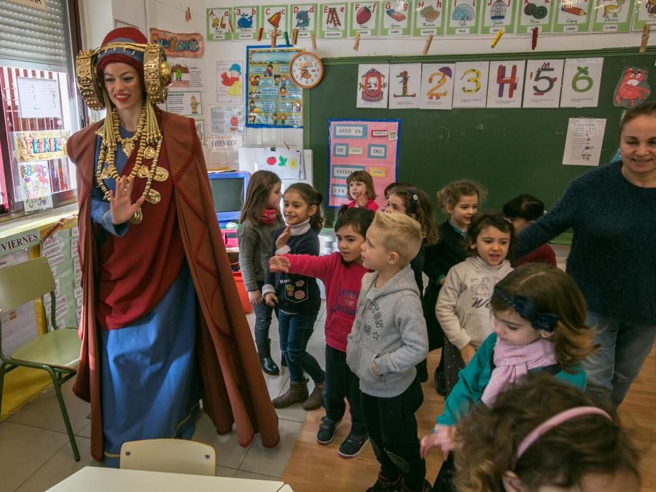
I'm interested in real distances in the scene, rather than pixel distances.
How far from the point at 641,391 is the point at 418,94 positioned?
2.41 m

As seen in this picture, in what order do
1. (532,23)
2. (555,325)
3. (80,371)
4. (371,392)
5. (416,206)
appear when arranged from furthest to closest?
(532,23)
(416,206)
(80,371)
(371,392)
(555,325)

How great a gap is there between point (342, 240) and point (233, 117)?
254 centimetres

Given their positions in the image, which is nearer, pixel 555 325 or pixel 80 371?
pixel 555 325

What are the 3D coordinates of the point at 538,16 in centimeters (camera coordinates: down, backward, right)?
(-157, -327, 144)

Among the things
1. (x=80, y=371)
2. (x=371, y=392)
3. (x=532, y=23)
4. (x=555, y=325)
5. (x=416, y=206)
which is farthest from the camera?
(x=532, y=23)

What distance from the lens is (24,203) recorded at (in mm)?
2757

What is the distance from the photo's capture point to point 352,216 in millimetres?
1893

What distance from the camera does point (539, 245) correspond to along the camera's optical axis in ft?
6.17

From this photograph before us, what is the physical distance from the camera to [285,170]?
3.94 meters

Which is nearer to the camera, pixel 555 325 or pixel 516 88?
pixel 555 325

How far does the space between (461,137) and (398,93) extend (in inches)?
22.5

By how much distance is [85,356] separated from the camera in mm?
2044

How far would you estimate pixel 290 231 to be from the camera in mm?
2289

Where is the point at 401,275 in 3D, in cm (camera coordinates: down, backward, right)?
(10, -167, 26)

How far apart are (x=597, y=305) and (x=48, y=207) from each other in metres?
2.96

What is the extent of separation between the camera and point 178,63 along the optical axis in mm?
3866

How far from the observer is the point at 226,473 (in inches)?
81.3

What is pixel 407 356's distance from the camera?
61.7 inches

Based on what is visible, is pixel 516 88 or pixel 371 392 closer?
pixel 371 392

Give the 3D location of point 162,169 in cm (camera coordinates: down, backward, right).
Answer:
(-30, -186, -64)

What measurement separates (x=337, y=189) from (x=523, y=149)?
1.43 metres

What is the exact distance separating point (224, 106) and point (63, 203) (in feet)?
5.11
